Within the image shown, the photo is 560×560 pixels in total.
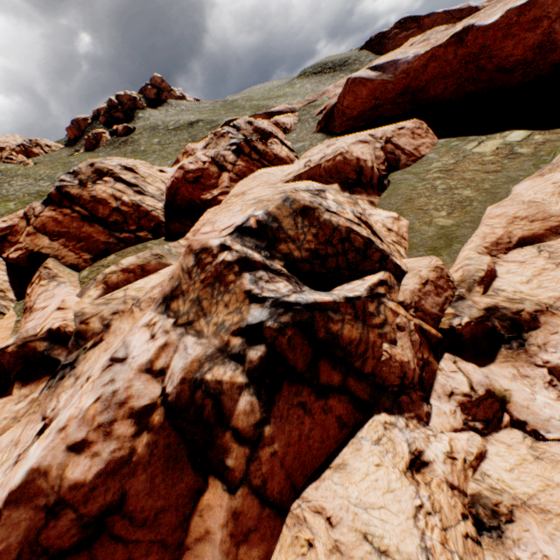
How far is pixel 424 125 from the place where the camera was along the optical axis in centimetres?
2659

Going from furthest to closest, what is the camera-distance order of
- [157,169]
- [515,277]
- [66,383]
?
1. [157,169]
2. [66,383]
3. [515,277]

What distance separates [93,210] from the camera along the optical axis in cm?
2559

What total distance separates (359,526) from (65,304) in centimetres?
1804

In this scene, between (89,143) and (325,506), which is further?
(89,143)

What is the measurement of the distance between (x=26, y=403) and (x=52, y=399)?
2982 millimetres

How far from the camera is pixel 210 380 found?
7.17m

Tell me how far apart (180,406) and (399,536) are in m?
5.38

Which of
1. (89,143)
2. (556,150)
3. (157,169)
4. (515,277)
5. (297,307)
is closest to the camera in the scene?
(297,307)

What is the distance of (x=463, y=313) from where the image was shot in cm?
991

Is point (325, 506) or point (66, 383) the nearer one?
point (325, 506)

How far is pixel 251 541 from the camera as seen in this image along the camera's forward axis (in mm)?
6348

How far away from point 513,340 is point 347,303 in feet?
19.7

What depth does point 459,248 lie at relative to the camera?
15.1m

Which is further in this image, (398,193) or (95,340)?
(398,193)

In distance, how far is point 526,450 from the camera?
7.68 metres

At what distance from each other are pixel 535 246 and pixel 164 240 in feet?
82.0

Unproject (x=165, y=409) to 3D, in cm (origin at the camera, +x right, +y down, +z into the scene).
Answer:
(-284, 321, 696)

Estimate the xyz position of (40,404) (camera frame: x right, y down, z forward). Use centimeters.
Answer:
(-1082, 564, 1266)

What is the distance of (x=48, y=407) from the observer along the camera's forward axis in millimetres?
11844

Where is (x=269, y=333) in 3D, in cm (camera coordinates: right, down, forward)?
(-30, 146, 761)

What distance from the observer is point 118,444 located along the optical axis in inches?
266

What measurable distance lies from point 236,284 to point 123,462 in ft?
17.0
